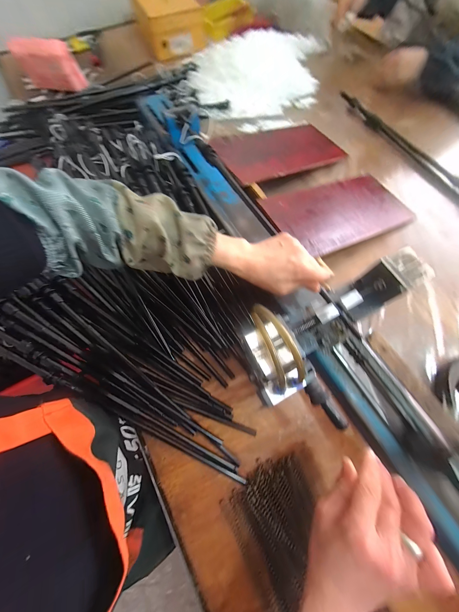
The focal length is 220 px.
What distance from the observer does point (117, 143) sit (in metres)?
0.473

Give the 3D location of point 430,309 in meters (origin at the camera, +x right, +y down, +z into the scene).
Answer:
(0.406, 0.007, 0.438)

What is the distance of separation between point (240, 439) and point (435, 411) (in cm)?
31.4

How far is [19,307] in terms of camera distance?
364 mm

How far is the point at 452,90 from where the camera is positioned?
0.628m

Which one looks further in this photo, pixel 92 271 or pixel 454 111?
pixel 454 111

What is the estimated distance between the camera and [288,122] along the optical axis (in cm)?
64.6

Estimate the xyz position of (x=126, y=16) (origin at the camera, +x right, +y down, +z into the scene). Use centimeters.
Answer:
(-45.7, -128.9, 96.4)

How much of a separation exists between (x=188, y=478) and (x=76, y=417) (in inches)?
8.37

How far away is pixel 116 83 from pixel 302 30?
0.754 m

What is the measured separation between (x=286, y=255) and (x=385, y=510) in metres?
0.281

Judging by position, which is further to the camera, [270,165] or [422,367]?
[270,165]

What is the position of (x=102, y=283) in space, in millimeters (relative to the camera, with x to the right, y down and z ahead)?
(-243, -42, 413)

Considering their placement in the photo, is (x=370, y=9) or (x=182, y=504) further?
(x=370, y=9)

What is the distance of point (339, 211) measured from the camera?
47.6cm

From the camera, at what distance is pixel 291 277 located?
0.955 ft

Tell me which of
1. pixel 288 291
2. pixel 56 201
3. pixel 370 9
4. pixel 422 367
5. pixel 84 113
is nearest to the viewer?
pixel 56 201

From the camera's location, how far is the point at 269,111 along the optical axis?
0.674 meters

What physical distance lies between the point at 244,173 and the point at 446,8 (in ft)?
2.930

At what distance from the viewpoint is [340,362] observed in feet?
1.048

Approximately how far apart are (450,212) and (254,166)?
1.626ft

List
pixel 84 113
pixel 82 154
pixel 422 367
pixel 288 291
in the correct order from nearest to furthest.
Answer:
1. pixel 288 291
2. pixel 422 367
3. pixel 82 154
4. pixel 84 113

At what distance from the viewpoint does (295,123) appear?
0.642 meters
